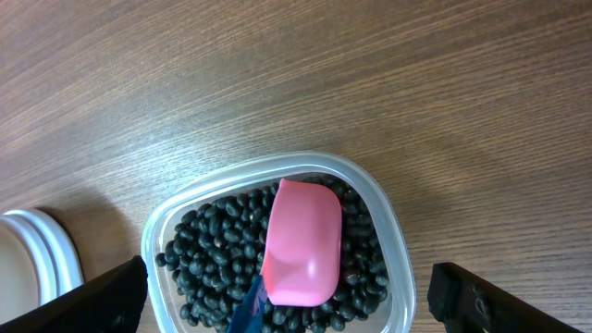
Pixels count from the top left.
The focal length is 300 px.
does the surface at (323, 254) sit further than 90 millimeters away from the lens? yes
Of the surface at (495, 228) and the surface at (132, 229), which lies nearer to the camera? surface at (495, 228)
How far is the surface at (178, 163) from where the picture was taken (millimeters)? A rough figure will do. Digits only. 276
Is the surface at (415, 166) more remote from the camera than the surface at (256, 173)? yes
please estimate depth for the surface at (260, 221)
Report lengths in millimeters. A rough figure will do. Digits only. 192
